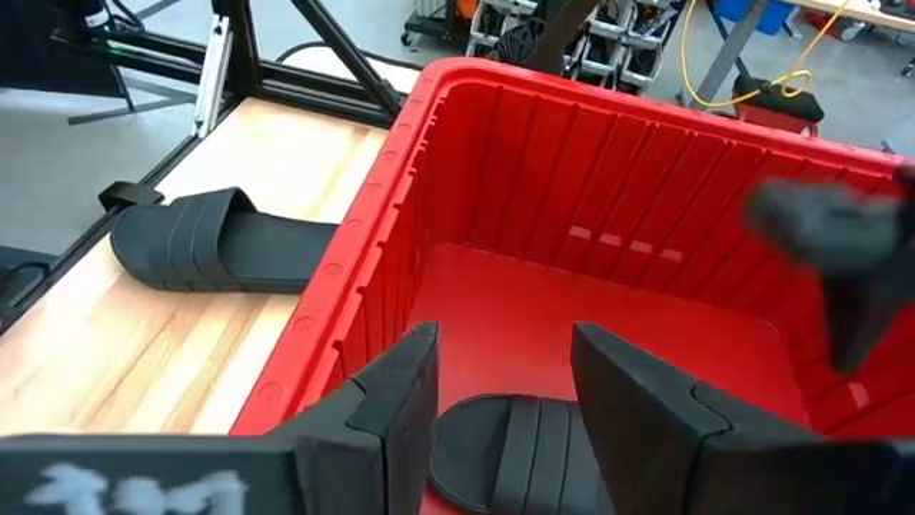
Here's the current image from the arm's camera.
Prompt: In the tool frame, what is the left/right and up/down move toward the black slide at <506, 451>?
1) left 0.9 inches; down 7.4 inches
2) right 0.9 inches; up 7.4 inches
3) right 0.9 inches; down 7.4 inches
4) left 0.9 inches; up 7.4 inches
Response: 3)

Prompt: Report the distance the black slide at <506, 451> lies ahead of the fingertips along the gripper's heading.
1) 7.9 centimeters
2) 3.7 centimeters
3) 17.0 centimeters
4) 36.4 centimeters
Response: 3)

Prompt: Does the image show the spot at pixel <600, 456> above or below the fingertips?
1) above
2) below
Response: 2)

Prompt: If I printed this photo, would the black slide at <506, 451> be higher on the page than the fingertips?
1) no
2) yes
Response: 1)

